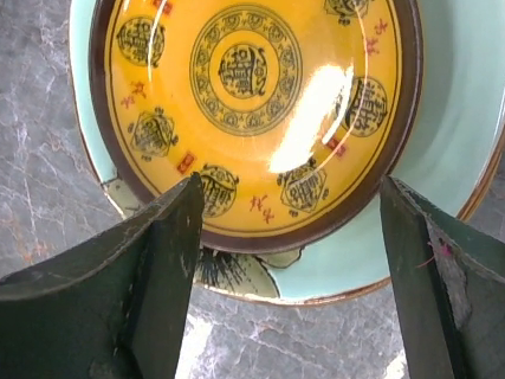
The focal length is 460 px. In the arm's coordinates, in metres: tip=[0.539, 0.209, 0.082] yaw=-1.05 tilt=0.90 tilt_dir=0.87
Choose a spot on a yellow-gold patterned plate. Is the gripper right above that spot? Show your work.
Yellow-gold patterned plate: pixel (256, 45)
Where the gripper would land: (326, 173)
Error right in the image ≈ -0.032 m
Error up in the image ≈ 0.052 m
Image right, in the arm's axes = (cos(yaw), sin(yaw)) = (cos(-1.05), sin(-1.05)) = (0.498, -0.867)
Image up, in the arm's axes = (-sin(yaw), cos(yaw)) = (0.867, 0.498)
Move = error right × image right + error up × image up = -0.032 × (0.498, -0.867) + 0.052 × (0.867, 0.498) = (0.029, 0.054) m
Goal = tip + move = (0.539, 0.209) + (0.029, 0.054) = (0.568, 0.263) m
Distance to move = √(0.029² + 0.054²) = 0.061 m
Lined up (within 0.02 m)? 0.061 ≥ 0.02, so no
